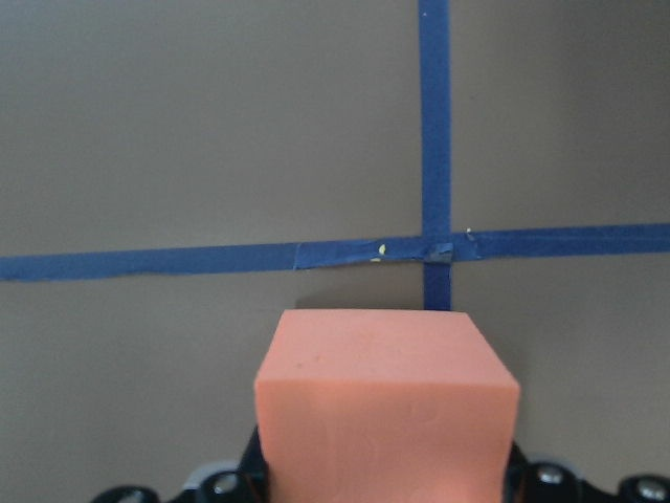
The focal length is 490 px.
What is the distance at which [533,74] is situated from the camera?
0.163 metres

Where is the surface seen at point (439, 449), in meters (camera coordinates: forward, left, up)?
(0.115, -0.024, -0.046)

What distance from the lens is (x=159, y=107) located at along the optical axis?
0.570 feet

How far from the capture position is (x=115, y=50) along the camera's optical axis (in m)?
0.173

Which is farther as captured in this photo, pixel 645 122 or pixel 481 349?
pixel 645 122

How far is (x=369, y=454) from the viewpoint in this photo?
11.5cm

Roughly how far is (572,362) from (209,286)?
132 millimetres

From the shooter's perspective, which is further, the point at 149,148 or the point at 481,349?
the point at 149,148

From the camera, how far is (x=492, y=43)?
16.3 centimetres

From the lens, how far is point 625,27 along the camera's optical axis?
0.522ft

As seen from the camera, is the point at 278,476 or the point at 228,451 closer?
the point at 278,476

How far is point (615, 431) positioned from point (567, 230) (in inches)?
2.92

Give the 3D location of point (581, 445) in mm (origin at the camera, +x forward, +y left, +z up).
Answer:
(174, -88, -69)

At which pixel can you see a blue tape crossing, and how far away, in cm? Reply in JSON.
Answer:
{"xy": [434, 252], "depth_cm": 16.9}

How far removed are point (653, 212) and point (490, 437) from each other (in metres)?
0.104

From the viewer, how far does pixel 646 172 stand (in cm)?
16.3

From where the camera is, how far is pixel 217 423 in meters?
0.184
